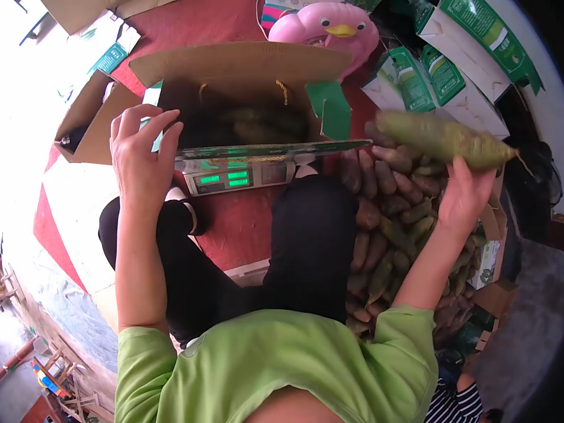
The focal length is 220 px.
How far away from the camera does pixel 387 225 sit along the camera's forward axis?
28.12 inches

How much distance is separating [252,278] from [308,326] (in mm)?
277

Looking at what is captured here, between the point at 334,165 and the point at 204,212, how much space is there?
17.88 inches

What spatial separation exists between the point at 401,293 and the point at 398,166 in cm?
53.0

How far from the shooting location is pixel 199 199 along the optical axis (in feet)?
2.17

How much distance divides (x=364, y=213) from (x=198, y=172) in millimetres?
536

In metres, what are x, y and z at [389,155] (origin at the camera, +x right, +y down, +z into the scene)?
(0.393, -0.200, 0.695)

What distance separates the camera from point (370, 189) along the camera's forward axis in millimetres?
693

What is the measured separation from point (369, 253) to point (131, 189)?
740mm

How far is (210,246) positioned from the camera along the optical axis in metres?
0.70

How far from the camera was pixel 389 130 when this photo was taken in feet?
0.83

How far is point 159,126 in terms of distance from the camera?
0.615ft

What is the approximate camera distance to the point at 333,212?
317 mm

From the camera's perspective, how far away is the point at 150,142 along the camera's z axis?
17.6 cm

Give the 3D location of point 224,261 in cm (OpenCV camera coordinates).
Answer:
(-19.5, 17.0, 70.5)

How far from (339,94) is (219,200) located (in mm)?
492

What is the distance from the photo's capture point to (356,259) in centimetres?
72.5

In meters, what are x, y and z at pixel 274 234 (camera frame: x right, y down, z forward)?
(-0.012, 0.037, 0.352)
